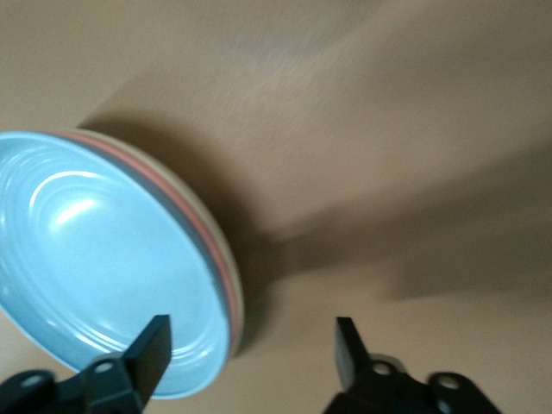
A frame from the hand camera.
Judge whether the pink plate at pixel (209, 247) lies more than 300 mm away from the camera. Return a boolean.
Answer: false
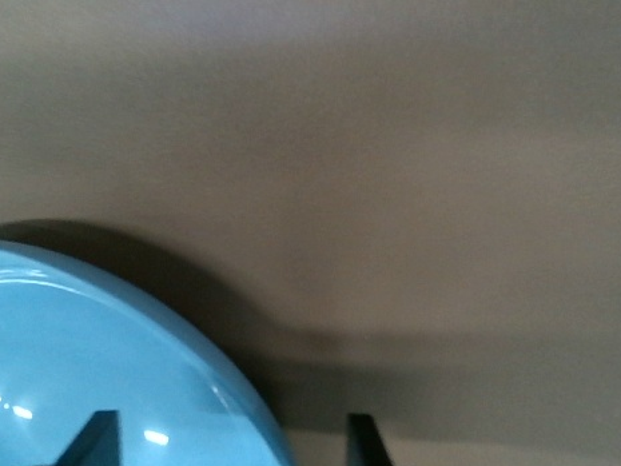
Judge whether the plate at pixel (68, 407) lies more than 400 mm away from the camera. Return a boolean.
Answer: false
